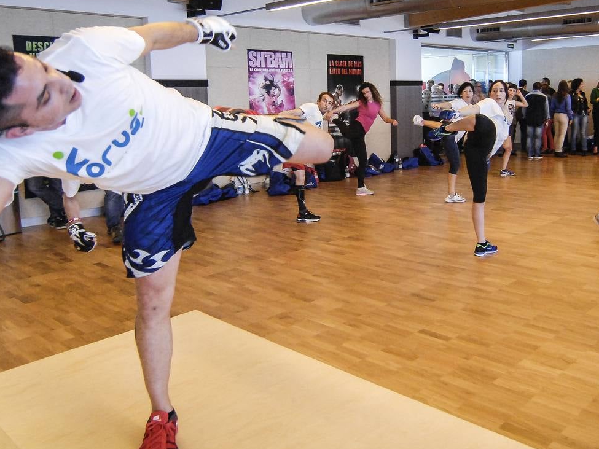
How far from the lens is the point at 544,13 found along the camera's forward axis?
1094cm

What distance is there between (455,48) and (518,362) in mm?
13058

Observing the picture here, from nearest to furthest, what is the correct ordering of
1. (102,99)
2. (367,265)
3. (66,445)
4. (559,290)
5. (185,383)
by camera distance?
(102,99) → (66,445) → (185,383) → (559,290) → (367,265)

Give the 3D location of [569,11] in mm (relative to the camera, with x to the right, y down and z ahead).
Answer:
(5262, -4168, 11194)

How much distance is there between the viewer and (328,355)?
11.3 ft

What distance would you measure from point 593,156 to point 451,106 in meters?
8.67

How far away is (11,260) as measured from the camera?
6316 mm

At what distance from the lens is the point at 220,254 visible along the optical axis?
5.97 meters

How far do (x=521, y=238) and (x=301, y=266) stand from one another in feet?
7.37

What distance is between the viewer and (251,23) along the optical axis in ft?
32.8

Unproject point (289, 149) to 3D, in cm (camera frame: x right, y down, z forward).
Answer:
(-3, -30, 239)

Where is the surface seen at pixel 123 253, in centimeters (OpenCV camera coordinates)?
(-67, 11, 244)

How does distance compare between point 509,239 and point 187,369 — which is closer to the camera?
point 187,369

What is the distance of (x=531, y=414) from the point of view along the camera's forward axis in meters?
2.65

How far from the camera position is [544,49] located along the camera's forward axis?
618 inches

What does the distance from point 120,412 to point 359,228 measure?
4275 millimetres

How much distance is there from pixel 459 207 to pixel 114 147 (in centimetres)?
615

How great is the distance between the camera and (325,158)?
2.47 metres

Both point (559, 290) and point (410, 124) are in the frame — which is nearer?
point (559, 290)

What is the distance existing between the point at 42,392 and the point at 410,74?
11.2m

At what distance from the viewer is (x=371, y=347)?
11.5 ft

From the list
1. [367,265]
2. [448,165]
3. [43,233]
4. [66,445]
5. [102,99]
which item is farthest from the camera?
[448,165]

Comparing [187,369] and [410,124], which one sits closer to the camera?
[187,369]
